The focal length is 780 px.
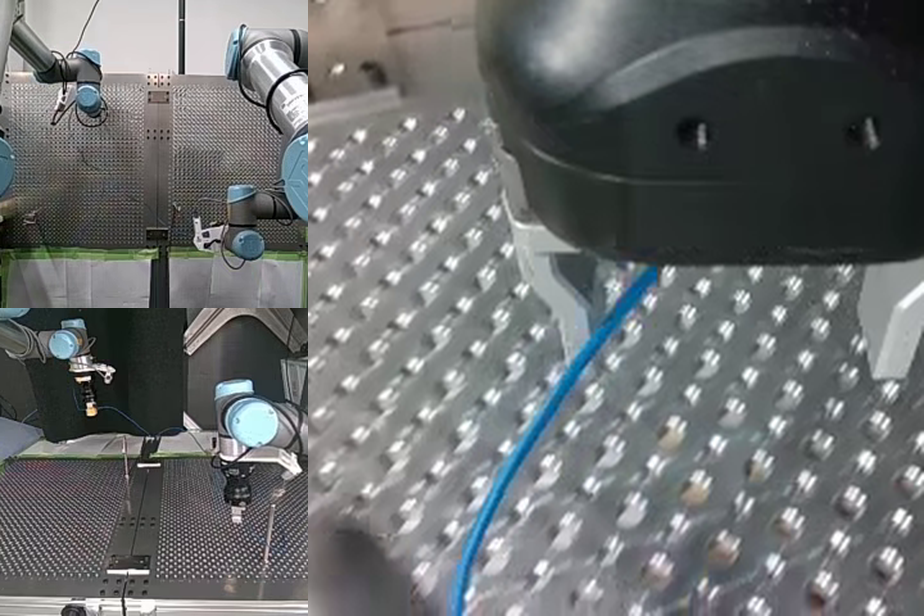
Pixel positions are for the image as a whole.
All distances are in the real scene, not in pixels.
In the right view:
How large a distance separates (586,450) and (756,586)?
0.064 metres

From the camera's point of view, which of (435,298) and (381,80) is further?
(381,80)

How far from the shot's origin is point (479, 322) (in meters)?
0.267

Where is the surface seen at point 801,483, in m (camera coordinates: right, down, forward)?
(0.055, 0.052, 0.225)

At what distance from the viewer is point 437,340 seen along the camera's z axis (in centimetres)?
26.4

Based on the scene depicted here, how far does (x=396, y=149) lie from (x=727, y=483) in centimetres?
19.1

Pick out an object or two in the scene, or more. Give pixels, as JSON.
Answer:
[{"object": "cable", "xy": [545, 409]}]

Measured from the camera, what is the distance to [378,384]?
10.00 inches

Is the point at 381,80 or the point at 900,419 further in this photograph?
the point at 381,80

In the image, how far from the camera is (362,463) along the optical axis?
9.34 inches

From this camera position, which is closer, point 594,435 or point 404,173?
point 594,435

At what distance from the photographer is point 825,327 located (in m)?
0.259

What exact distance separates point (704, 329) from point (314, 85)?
0.200 metres

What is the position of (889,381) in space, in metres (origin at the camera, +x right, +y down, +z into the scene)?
(0.088, 0.024, 0.245)

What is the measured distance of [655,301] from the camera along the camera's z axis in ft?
0.882

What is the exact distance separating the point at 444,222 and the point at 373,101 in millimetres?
77

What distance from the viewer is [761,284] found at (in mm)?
272

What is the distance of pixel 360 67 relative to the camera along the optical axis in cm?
34.2
